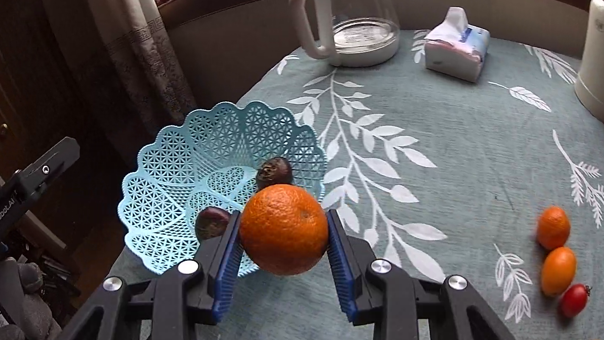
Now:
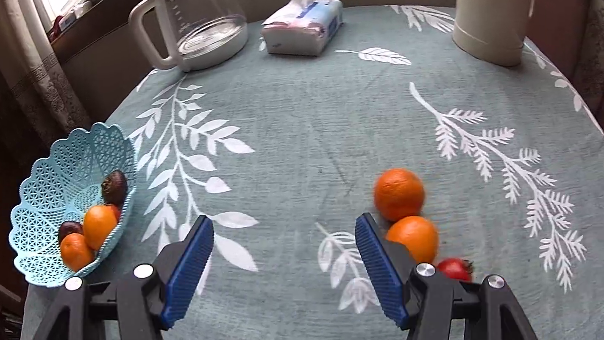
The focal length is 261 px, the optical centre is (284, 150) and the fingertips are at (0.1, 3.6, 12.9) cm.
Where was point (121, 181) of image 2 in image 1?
[287, 169]
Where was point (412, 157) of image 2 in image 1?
[556, 198]
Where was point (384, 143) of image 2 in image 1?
[538, 182]
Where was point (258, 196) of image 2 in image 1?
[445, 212]
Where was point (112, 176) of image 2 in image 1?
[276, 162]
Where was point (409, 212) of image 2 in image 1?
[561, 244]
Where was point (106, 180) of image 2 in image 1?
[268, 166]
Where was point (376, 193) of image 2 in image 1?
[540, 225]
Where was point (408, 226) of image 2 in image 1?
[562, 255]
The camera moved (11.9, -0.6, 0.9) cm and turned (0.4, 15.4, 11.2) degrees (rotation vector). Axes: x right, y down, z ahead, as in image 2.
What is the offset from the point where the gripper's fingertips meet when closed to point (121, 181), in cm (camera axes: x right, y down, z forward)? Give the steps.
In image 1: (287, 169)
Lens distortion: too large to triangulate
Depth by eye ≈ 24.7 cm
Right of the camera ≈ -18.1 cm
Down from the camera ≈ 3.4 cm
From the fingertips = (right, down, depth) - fingertips = (-18.1, 3.4, 24.7) - (0.1, 3.6, 12.9) = (-18.2, -0.2, 11.8) cm
Between the fingers? no
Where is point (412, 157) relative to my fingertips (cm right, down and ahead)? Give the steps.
In image 1: (556, 198)
Lens distortion: too large to triangulate
Depth by eye ≈ 20.8 cm
Right of the camera ≈ 11.2 cm
Down from the camera ≈ 0.6 cm
From the fingertips = (right, down, depth) - fingertips = (11.2, 0.6, 20.8) - (0.1, 3.6, 12.9) = (11.1, -3.0, 7.9) cm
Between the fingers? no
